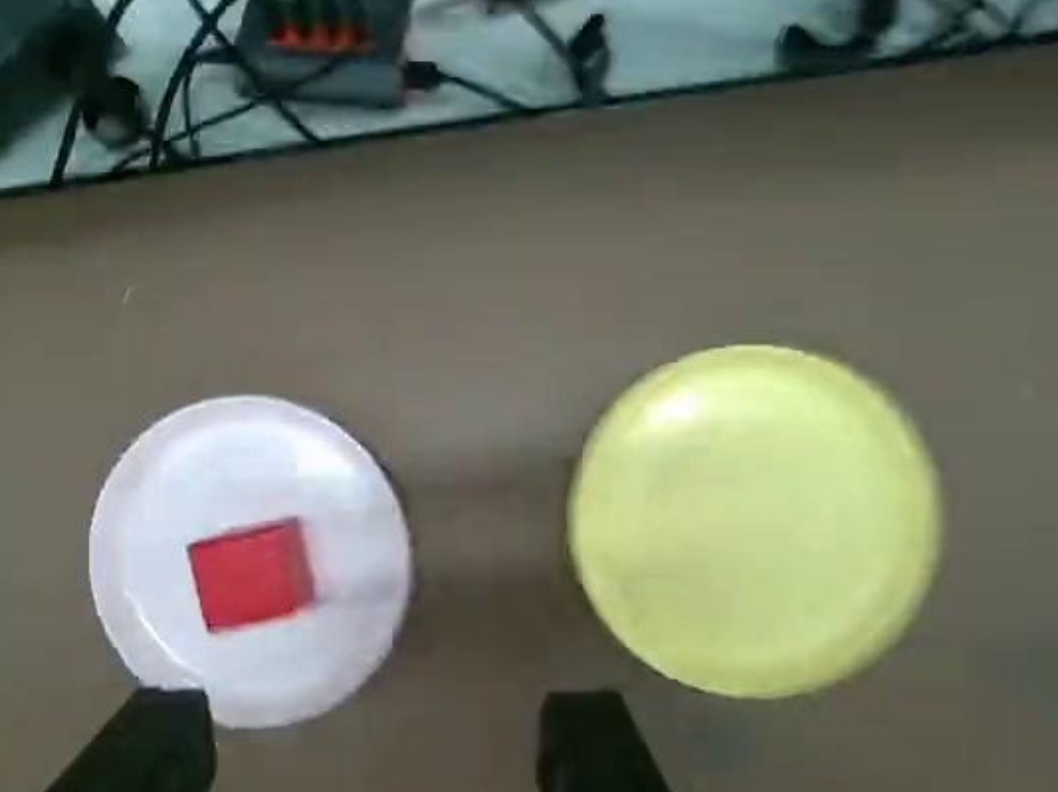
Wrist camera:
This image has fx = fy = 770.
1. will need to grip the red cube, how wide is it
5.7 centimetres
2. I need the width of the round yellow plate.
18.8 centimetres
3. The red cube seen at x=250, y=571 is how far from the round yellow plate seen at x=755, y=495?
26.5 centimetres
